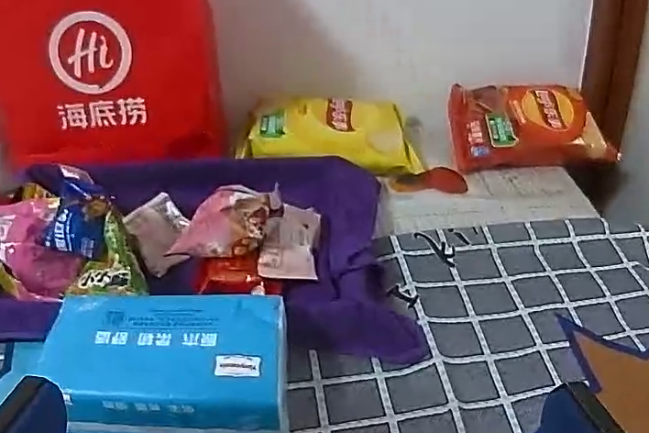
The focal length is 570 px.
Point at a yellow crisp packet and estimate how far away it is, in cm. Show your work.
Pixel: (367, 133)
Endpoints: (249, 127), (408, 140)
Apparent size = sqrt((408 - 249)^2 + (140 - 127)^2) = 160 px
Real size ≈ 17.4 cm
Distance from the camera = focal length * real size / apparent size = 570 * 17.4 / 160 = 62.0 cm
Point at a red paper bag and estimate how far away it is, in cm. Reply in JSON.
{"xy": [92, 17], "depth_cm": 49.0}
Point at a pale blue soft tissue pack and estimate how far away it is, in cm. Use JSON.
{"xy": [143, 369], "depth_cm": 32.7}
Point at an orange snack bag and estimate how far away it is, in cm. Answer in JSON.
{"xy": [500, 125], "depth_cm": 61.7}
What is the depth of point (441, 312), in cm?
43.4
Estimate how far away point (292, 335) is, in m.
0.408
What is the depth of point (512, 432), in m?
0.341
